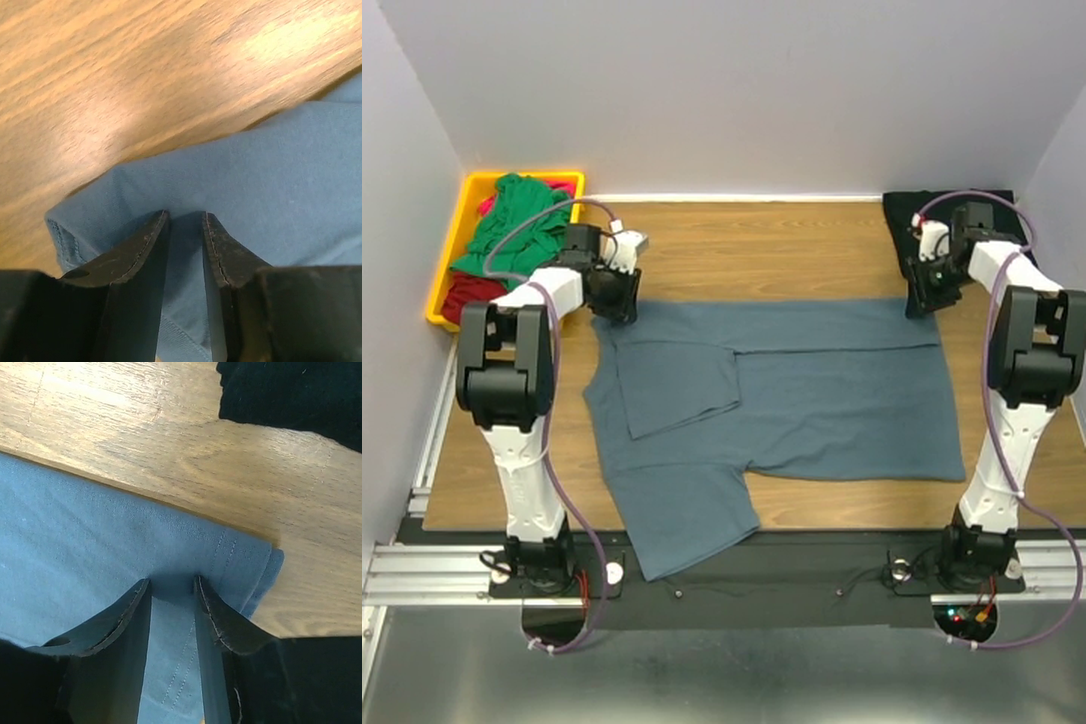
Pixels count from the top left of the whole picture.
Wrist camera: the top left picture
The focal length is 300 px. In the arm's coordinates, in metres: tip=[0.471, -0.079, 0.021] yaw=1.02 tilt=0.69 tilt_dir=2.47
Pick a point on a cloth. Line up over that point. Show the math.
Cloth: at (315, 174)
Going straight down, the gripper lands at: (184, 216)
Error right in the image ≈ 0.070 m
Error up in the image ≈ 0.020 m
Image right, in the arm's axes = (cos(yaw), sin(yaw)) = (cos(1.02), sin(1.02)) = (0.523, 0.852)
Image up, in the arm's axes = (-sin(yaw), cos(yaw)) = (-0.852, 0.523)
Move = error right * image right + error up * image up = 0.070 * (0.523, 0.852) + 0.020 * (-0.852, 0.523) = (0.020, 0.070) m
New position = tip + move = (0.471, -0.079) + (0.020, 0.070) = (0.491, -0.009) m
Length of the move = sqrt(0.020^2 + 0.070^2) = 0.073 m
Lined up already (within 0.02 m)? 0.073 >= 0.02, so no
